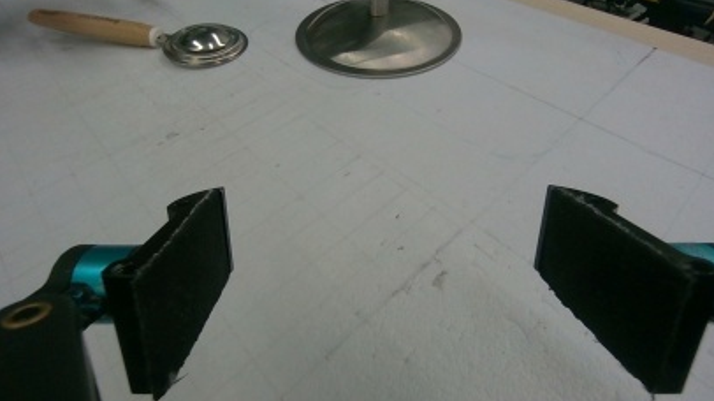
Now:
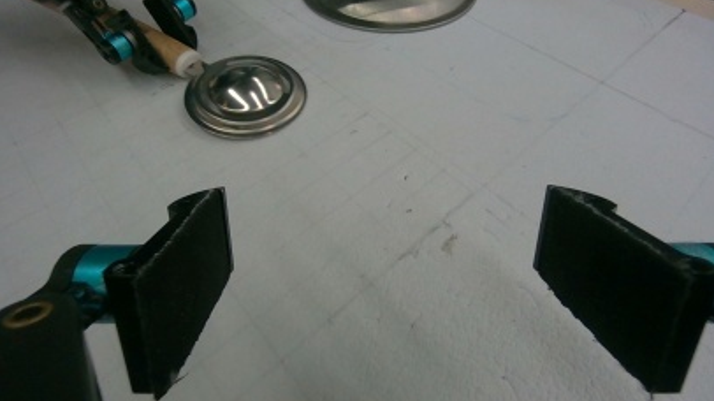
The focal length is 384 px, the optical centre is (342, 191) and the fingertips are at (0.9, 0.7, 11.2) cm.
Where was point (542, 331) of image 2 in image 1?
[531, 362]
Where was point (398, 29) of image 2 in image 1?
[388, 74]
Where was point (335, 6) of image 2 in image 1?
[327, 55]
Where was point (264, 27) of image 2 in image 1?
[263, 77]
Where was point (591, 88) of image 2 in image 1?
[571, 125]
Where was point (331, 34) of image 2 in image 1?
[325, 81]
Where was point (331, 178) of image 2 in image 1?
[327, 219]
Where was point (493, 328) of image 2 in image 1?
[484, 360]
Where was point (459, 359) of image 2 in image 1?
[452, 392]
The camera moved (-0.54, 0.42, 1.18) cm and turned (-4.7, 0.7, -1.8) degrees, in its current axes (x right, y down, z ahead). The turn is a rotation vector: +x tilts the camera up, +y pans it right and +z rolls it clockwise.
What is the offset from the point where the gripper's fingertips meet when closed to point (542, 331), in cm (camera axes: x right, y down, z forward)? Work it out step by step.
Match in image 1: (531, 362)
Lens distortion: small
With the camera's turn undone = (531, 362) rotated by (4.7, -0.7, 1.8) degrees = (514, 330)
Disparity in x = 514 - 542 = -28 px
Pixels from centre = 514 - 342 = 172 px
Depth = (focal length * move right - pixels from centre * move ahead) / disparity = (384 * (-0.54) - 172 * 1.18) / (-28) = (-207.36 - 202.96) / (-28) = -410.32 / (-28) = 14.7 cm
Right of the camera = (x - centre x) * depth / focal length = (542 - 342) * 14.7 / 384 = 7.7 cm
Down from the camera = (y - centre y) * depth / focal length = (331 - 191) * 14.7 / 384 = 5.4 cm
Offset = (right, down, depth) - fingertips = (7.7, 5.4, 14.7) - (0.9, 0.7, 11.2) = (6.8, 4.7, 3.5) cm
Between the fingers? no
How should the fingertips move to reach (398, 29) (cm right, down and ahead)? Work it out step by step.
Match in image 1: (388, 74)
Lens distortion: small, but the shift is too small to rely on once the turn is undone
Depth ≈ 27.5 cm
Right of the camera = (x - centre x) * depth / focal length = (398 - 342) * 27.5 / 384 = 4.0 cm
Down from the camera = (y - centre y) * depth / focal length = (29 - 191) * 27.5 / 384 = -11.6 cm
Offset = (right, down, depth) - fingertips = (4.0, -11.6, 27.5) - (0.9, 0.7, 11.2) = (3.1, -12.3, 16.3) cm
Between the fingers? no
